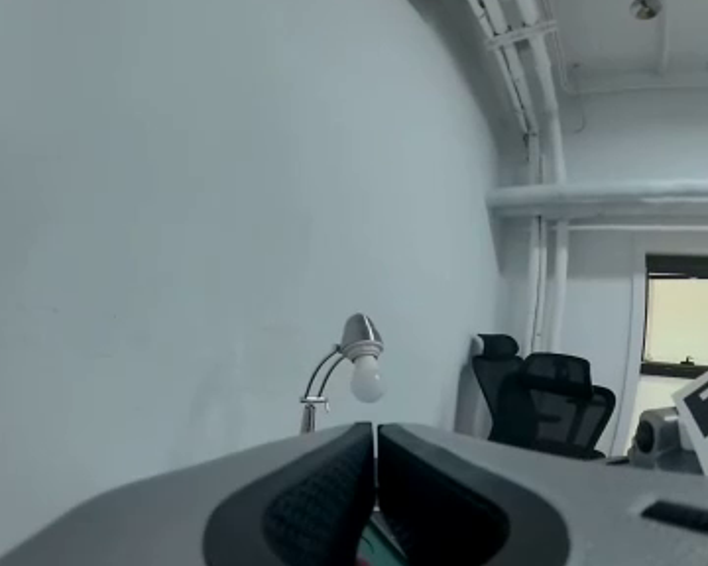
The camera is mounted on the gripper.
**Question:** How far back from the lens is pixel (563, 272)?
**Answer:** 200.7 centimeters

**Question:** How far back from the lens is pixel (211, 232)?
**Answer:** 61.8 centimeters

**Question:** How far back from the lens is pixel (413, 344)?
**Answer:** 131.4 centimeters

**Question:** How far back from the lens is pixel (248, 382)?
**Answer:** 70.0 centimeters

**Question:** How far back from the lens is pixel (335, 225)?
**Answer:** 90.9 centimeters

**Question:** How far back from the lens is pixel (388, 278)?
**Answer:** 113.4 centimeters

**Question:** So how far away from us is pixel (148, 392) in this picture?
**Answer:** 52.1 centimeters

